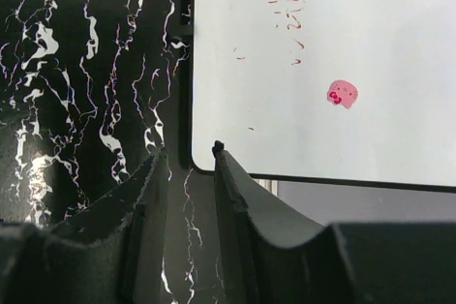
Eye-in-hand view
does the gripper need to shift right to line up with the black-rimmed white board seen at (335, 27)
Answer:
yes
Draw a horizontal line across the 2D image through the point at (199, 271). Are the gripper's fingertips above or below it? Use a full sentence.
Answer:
In the 2D image, the gripper's fingertips are above the point at (199, 271).
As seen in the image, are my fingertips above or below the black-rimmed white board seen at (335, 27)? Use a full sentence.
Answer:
The fingertips appear below the black-rimmed white board seen at (335, 27) in the image.
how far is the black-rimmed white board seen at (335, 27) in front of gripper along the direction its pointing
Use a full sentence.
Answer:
The along-axis distance from the fingertips to the black-rimmed white board seen at (335, 27) works out to 228 mm.
